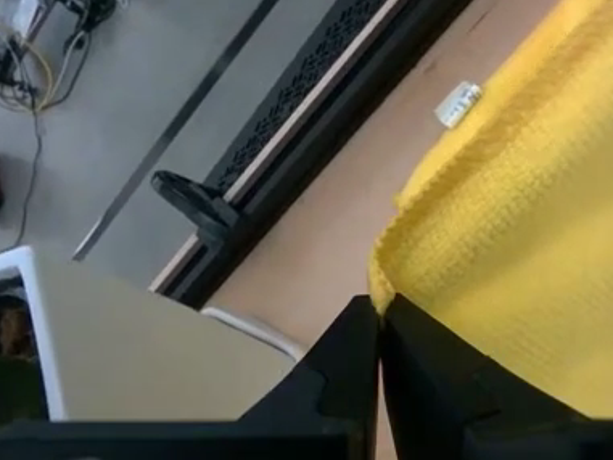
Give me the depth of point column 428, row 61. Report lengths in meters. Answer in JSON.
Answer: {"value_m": 0.249}
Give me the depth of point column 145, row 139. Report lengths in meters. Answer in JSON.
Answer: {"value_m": 1.967}
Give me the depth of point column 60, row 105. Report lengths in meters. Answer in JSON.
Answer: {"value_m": 2.457}
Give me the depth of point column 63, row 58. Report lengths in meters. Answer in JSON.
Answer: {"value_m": 2.487}
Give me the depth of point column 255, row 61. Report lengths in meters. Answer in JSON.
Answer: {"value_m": 1.682}
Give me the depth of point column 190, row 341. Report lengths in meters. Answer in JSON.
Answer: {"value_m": 0.187}
